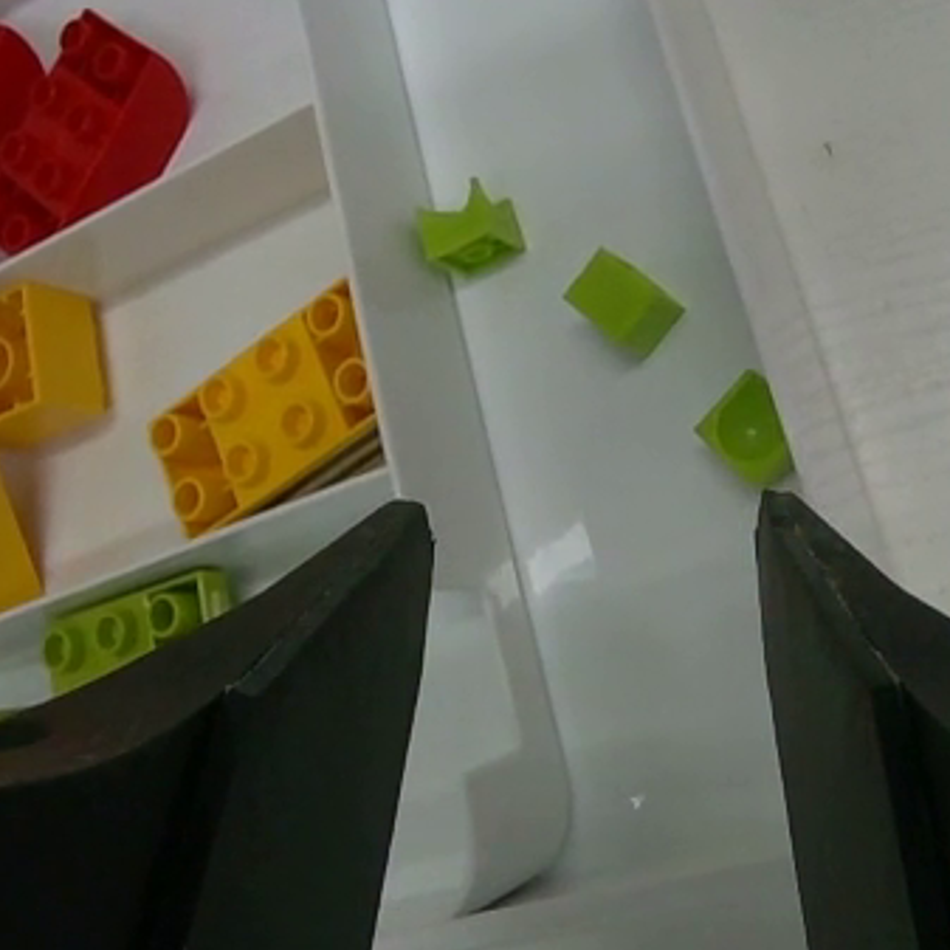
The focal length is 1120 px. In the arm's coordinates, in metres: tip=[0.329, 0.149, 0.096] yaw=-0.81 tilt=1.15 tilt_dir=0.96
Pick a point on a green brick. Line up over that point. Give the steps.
Green brick: pixel (615, 297)
Going straight down, the gripper lands at: (753, 555)
Offset right in the image ~ -0.020 m
Offset up in the image ~ 0.048 m
Image right, in the arm's axes = (cos(yaw), sin(yaw)) = (cos(-0.81), sin(-0.81)) = (0.689, -0.724)
Image up, in the arm's axes = (-sin(yaw), cos(yaw)) = (0.724, 0.689)
Move = offset right * image right + offset up * image up = -0.020 * (0.689, -0.724) + 0.048 * (0.724, 0.689) = (0.021, 0.048) m
Target = tip + move = (0.329, 0.149) + (0.021, 0.048) = (0.350, 0.197) m
Length of the move = sqrt(0.021**2 + 0.048**2) = 0.052 m
Lined up before the move (within 0.02 m)? 0.052 >= 0.02, so no
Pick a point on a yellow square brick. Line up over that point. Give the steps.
Yellow square brick: pixel (21, 348)
Going straight down, the gripper lands at: (753, 555)
Offset right in the image ~ -0.173 m
Offset up in the image ~ 0.053 m
Image right, in the arm's axes = (cos(yaw), sin(yaw)) = (cos(-0.81), sin(-0.81)) = (0.689, -0.724)
Image up, in the arm's axes = (-sin(yaw), cos(yaw)) = (0.724, 0.689)
Move = offset right * image right + offset up * image up = -0.173 * (0.689, -0.724) + 0.053 * (0.724, 0.689) = (-0.081, 0.162) m
Target = tip + move = (0.329, 0.149) + (-0.081, 0.162) = (0.248, 0.311) m
Length of the move = sqrt((-0.081)**2 + 0.162**2) = 0.181 m
Lined up before the move (within 0.02 m)? 0.181 >= 0.02, so no
